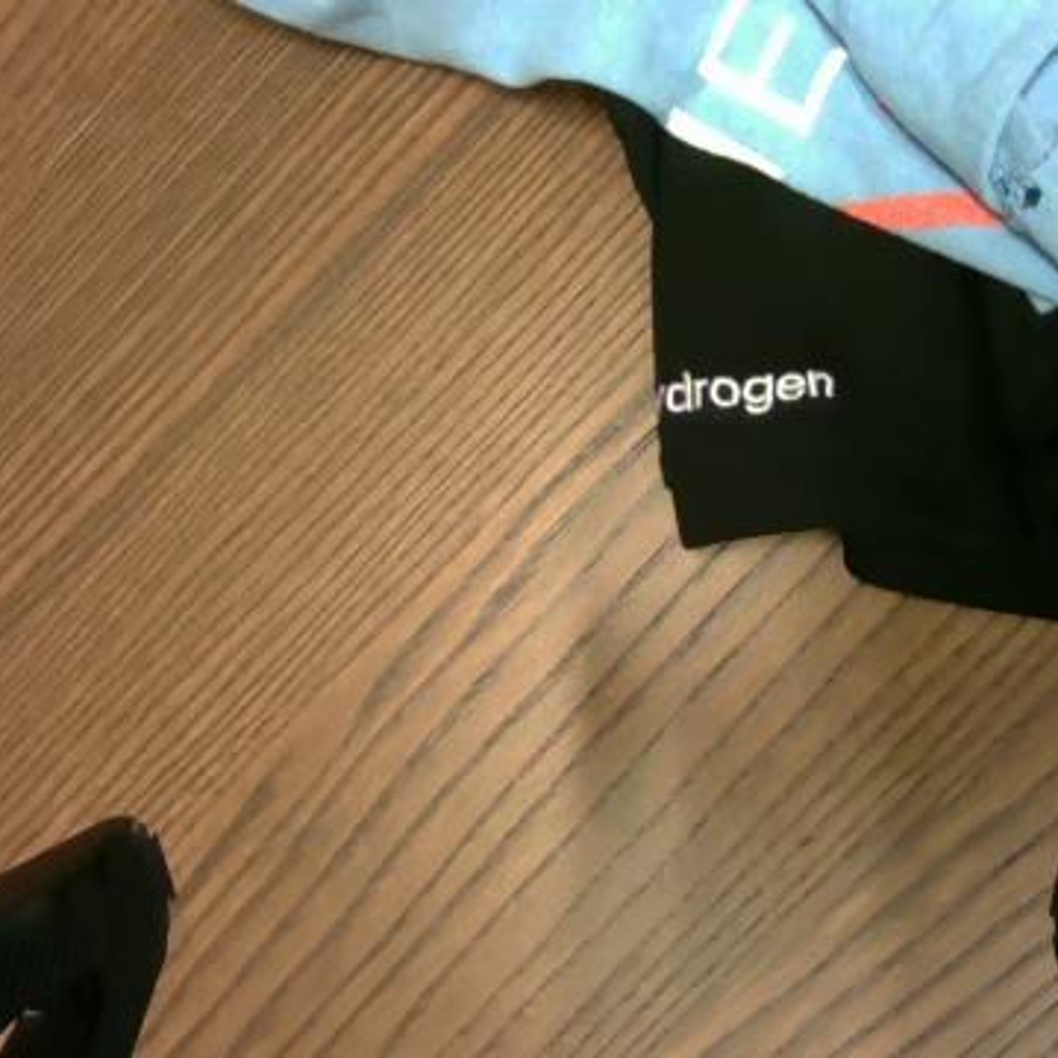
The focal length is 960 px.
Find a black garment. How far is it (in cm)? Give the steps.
Position in the image: (985, 439)
Opposite edges: (845, 558), (979, 273)
Apparent size = √((979 − 845)² + (558 − 273)²) = 315 px
Actual size ≈ 7.0 cm
Depth = focal length × actual size ÷ apparent size = 960 × 7.0 ÷ 315 = 21.3 cm
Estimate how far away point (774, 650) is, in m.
0.229
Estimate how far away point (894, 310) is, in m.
0.216
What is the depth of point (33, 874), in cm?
7.7
